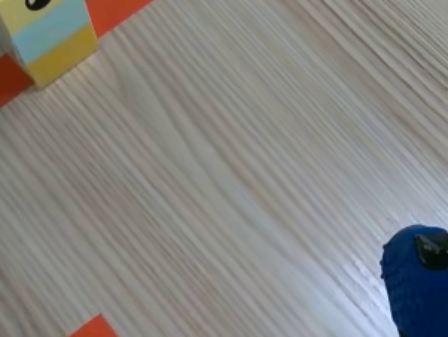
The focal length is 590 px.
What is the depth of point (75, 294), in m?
0.23
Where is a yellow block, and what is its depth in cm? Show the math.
Pixel: (78, 46)
Edge pixels: (31, 77), (95, 36)
Size in the image = sqrt((95 - 31)**2 + (77 - 36)**2) = 76 px
Physical size ~ 3.2 cm
Distance = focal length * physical size / size in the image = 590 * 3.2 / 76 = 24.8 cm
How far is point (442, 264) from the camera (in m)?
0.09
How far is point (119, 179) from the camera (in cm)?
24.0
